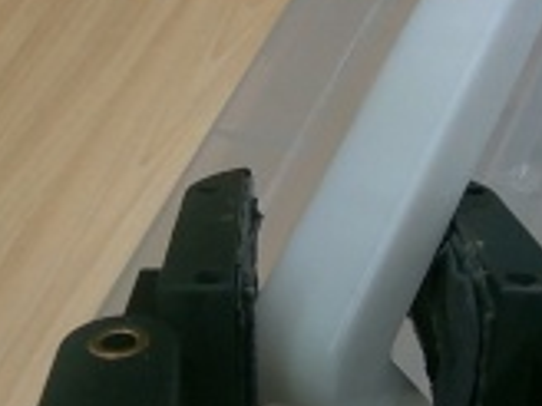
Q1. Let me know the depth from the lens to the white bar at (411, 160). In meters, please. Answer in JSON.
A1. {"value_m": 0.097}

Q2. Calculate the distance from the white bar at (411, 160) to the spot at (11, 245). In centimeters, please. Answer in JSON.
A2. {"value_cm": 32.5}

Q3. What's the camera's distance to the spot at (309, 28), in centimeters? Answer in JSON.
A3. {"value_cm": 41.1}

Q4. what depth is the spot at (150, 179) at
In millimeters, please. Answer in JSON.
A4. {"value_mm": 385}

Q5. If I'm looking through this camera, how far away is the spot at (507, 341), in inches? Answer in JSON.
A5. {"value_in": 3.2}

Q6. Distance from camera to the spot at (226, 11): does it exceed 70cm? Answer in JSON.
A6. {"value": false}

